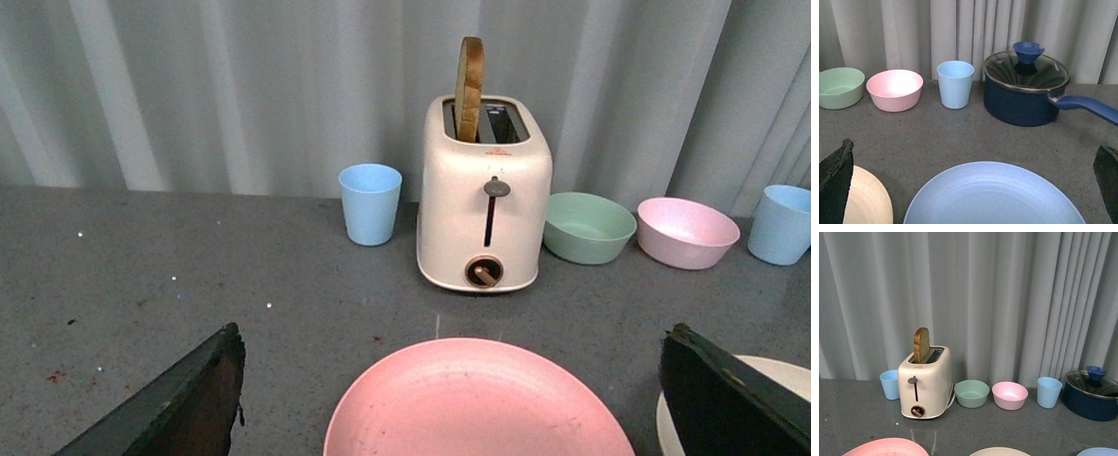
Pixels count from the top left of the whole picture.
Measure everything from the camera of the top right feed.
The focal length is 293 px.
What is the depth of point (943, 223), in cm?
37.5
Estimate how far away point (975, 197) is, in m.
0.41
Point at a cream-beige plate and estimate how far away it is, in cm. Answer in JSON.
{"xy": [863, 217], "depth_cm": 37.6}
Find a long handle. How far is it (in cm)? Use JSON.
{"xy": [1108, 118], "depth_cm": 44.3}
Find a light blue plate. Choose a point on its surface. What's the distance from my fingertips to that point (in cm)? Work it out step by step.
Where the fingertips would meet: at (970, 153), depth ≈ 10.0 cm
Light blue plate: at (998, 217), depth ≈ 38.5 cm
Ahead = object depth − fingertip depth = 38.5 − 10.0 = 28.5 cm
Right of the fingertips ≈ 6.0 cm
Down from the fingertips ≈ 14.9 cm
Distance = √(ahead² + right² + down²) = √(28.5² + 6.0² + 14.9²) = 32.7 cm
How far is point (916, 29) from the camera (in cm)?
66.7
